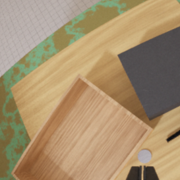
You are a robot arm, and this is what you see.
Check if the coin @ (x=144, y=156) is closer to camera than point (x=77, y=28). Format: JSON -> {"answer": true}
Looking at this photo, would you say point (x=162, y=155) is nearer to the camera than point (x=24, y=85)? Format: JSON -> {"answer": true}
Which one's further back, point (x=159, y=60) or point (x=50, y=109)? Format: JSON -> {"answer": "point (x=50, y=109)"}
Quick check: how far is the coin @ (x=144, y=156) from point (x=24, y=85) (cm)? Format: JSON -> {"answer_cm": 26.2}
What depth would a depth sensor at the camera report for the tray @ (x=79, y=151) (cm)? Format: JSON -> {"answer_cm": 34.1}
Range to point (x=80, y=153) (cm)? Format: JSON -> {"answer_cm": 34.0}
